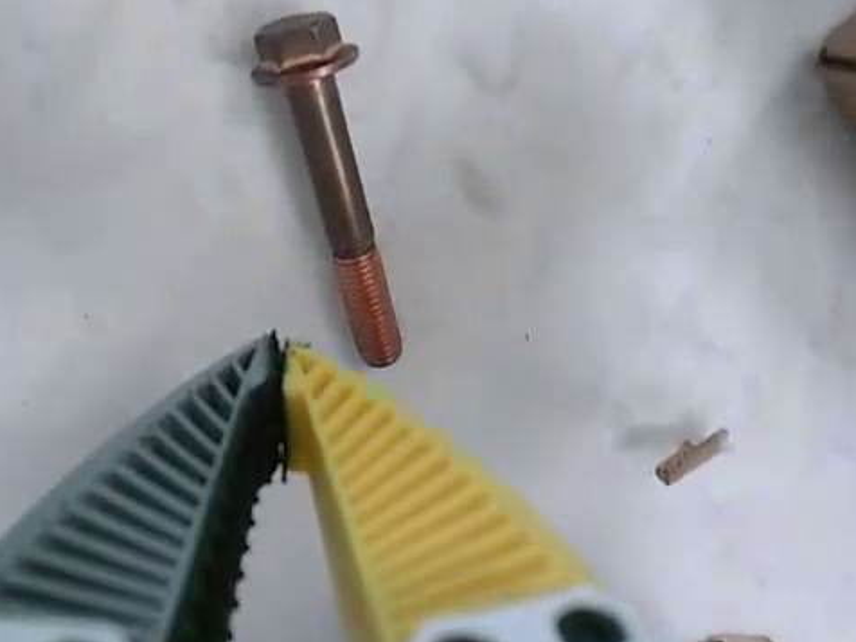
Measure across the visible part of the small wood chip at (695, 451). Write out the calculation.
True span ≈ 2.0 cm
Opposite edges: (657, 477), (727, 430)
Span in the image = √((727 - 657)² + (477 - 430)²) = 84 px
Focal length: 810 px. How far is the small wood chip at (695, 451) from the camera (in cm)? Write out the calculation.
Depth = focal length · true span / span in the image = 810 · 2.0 / 84 = 19.3 cm
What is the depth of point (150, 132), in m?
0.17
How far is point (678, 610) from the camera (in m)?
0.21
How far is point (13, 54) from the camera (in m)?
0.17
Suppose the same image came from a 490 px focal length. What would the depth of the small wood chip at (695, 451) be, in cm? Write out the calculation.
Depth = focal length · true span / span in the image = 490 · 2.0 / 84 = 11.7 cm
